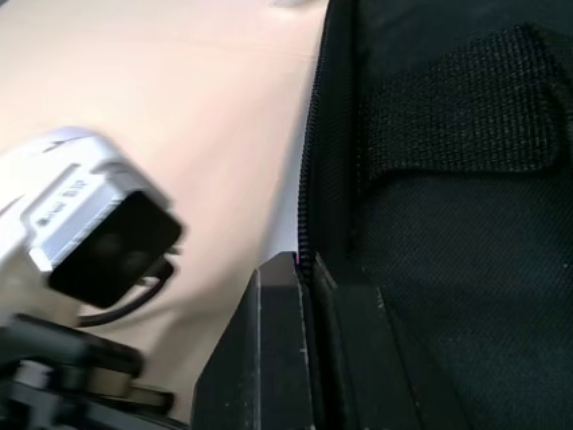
Give the depth of pixel 483,50 relative to the camera. Give it in cm. -> 13.9 cm.
Give the depth of pixel 554,419 relative to the camera. Give it in cm. -> 8.8 cm.
Give the depth of pixel 369,164 relative to the camera. Give it in cm. -> 12.4 cm.
Give the depth of pixel 337,194 relative to the camera. Give it in cm. -> 11.3 cm.
Give the depth of pixel 569,368 relative to the camera. Give it in cm. -> 9.2 cm.
